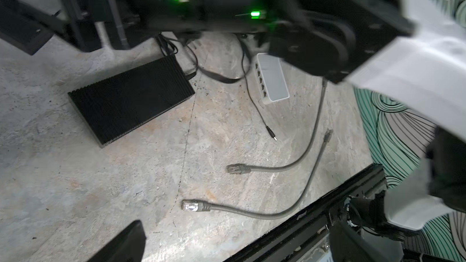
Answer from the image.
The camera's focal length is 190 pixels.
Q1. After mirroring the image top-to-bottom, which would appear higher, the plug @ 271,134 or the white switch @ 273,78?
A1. the plug

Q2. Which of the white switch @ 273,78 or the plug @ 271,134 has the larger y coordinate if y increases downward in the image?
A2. the plug

